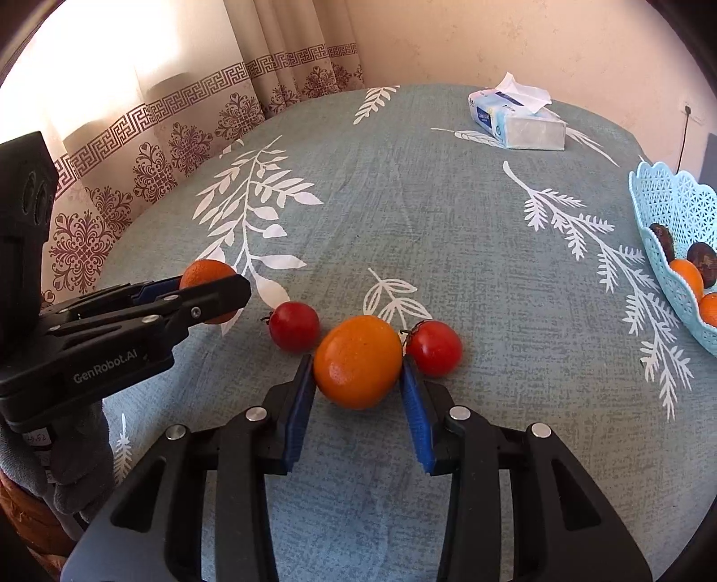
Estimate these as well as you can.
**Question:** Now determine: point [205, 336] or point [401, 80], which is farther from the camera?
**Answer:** point [401, 80]

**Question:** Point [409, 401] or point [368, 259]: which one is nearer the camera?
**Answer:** point [409, 401]

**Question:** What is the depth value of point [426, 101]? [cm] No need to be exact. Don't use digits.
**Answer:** thirty-seven centimetres

